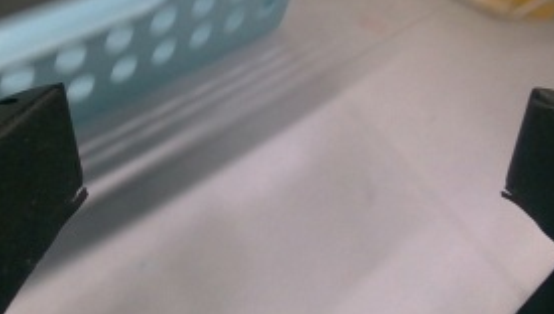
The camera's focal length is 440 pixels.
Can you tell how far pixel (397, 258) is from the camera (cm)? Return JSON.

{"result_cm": 15.1}

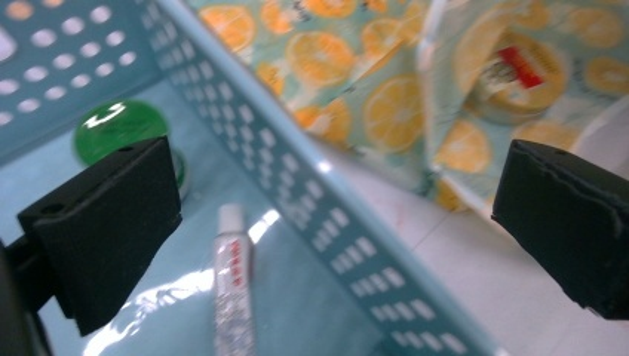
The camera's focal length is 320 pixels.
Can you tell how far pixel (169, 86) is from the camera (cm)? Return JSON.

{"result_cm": 21.9}

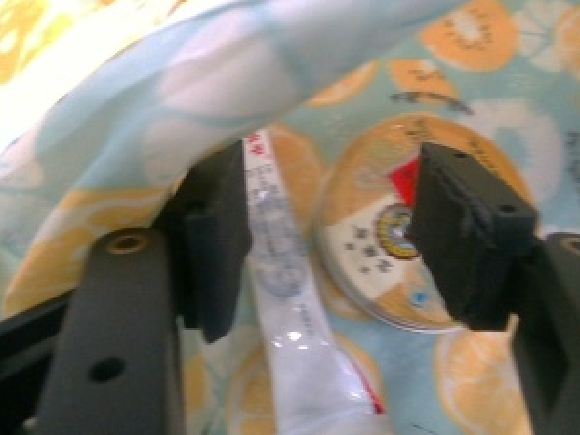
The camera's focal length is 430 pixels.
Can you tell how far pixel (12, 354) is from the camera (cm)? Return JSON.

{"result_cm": 6.8}

